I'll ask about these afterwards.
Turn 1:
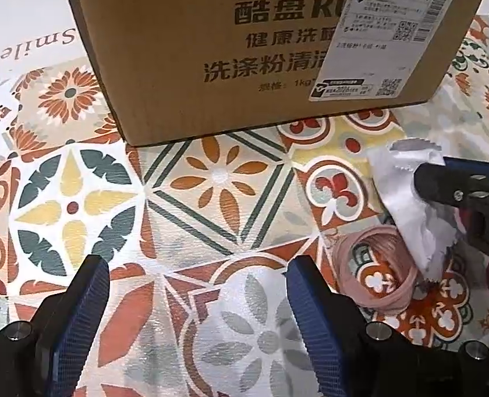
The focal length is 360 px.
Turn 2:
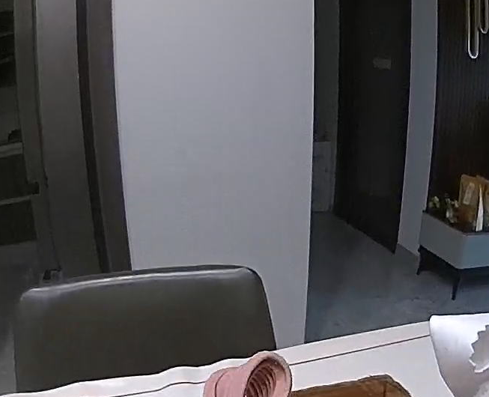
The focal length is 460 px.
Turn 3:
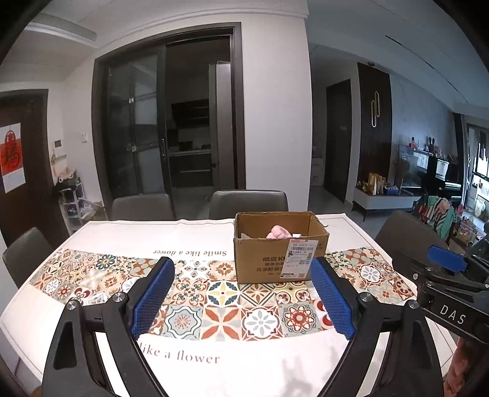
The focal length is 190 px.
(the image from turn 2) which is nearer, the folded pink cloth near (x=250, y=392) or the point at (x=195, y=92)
the folded pink cloth near (x=250, y=392)
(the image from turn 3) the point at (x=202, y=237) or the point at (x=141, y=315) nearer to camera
the point at (x=141, y=315)
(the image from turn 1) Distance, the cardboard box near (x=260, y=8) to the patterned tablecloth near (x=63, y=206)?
15.7 centimetres
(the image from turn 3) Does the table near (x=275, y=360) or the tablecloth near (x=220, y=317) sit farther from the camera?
the tablecloth
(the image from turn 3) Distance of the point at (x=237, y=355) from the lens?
29.3 centimetres
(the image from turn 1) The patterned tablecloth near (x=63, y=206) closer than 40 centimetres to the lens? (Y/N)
Y
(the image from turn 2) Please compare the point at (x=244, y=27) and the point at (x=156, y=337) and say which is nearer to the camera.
the point at (x=156, y=337)
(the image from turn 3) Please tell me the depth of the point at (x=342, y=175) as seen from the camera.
288.4 centimetres
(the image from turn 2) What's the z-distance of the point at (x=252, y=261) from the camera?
150.0 centimetres
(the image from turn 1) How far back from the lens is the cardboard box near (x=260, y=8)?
14.3 centimetres
